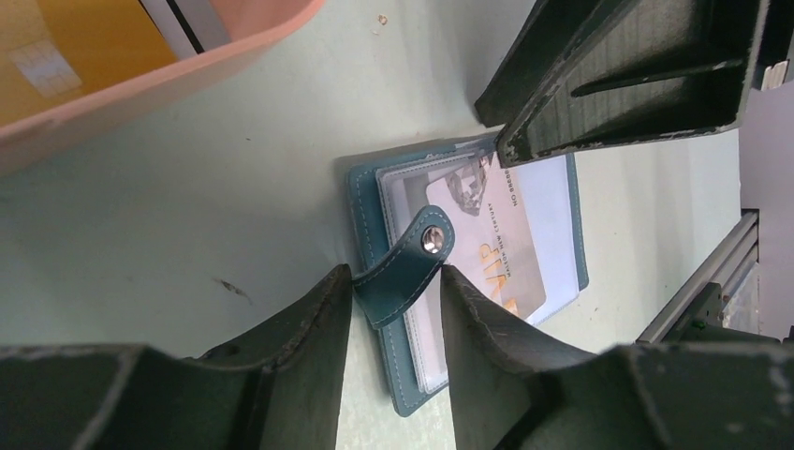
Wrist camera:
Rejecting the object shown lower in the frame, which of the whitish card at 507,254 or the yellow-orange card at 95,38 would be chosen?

the yellow-orange card

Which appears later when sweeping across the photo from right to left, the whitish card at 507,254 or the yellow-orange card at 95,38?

the yellow-orange card

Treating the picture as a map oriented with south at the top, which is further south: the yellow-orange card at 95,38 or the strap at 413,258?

the yellow-orange card

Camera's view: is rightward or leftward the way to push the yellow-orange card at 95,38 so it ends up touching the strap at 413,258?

rightward

